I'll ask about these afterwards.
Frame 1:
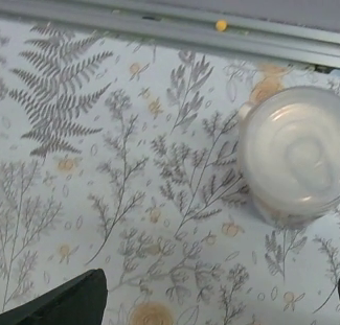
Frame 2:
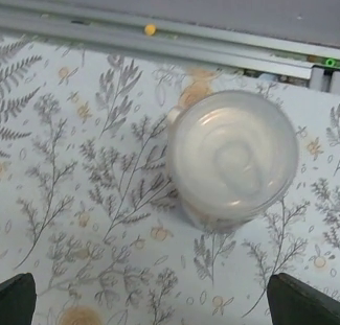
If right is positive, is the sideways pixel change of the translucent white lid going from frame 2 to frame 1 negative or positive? Positive
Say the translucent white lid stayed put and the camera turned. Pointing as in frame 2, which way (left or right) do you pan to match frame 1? Left
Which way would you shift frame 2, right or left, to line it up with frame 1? Right
